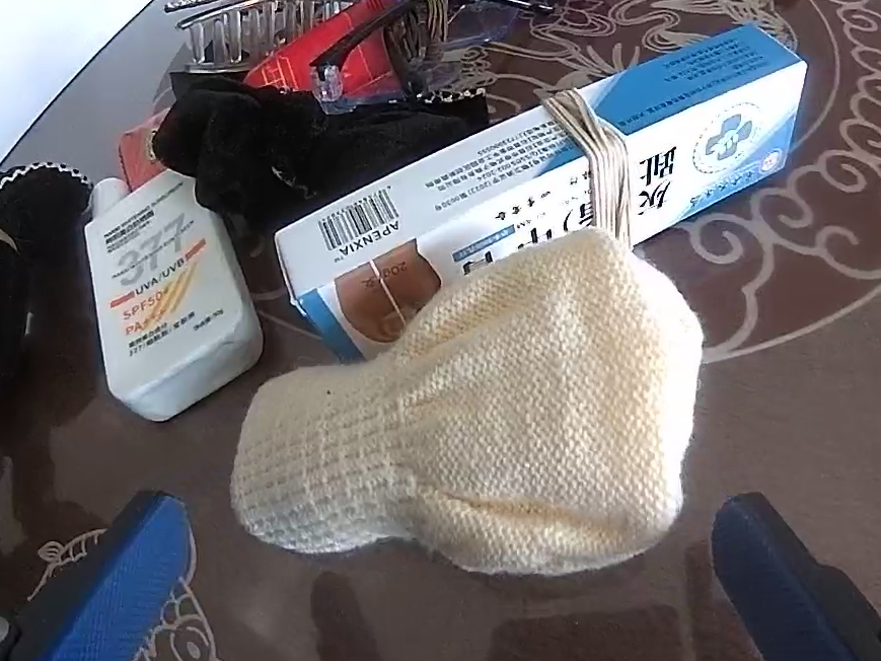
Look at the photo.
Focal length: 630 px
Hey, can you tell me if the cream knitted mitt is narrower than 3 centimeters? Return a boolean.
false
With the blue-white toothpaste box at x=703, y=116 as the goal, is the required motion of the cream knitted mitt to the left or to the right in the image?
right
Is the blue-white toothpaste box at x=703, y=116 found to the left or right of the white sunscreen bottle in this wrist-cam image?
right
